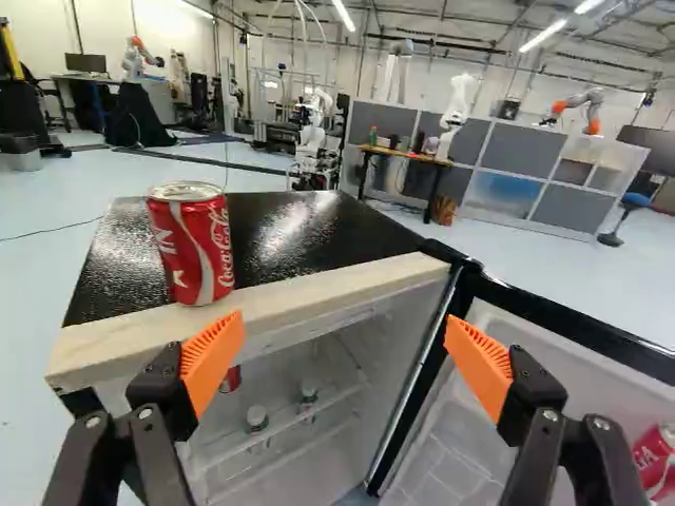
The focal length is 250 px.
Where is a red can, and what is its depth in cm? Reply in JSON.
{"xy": [191, 248], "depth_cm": 20.4}
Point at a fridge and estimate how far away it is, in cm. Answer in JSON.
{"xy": [306, 227], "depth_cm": 43.6}
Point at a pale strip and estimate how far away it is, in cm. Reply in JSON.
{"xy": [347, 300], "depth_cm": 29.2}
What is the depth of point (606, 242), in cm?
330.1
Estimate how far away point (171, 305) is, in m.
0.234
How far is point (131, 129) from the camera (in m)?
4.316
